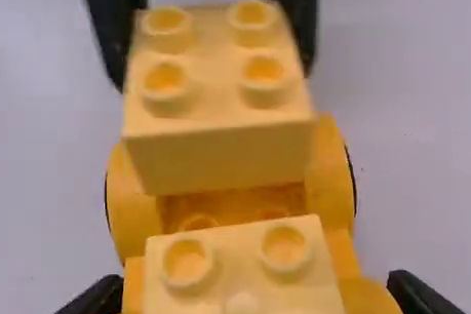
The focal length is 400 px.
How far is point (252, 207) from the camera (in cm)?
8.5
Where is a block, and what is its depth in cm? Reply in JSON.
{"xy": [244, 313], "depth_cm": 6.2}
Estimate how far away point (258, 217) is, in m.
0.084
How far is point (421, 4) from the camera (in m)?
0.189
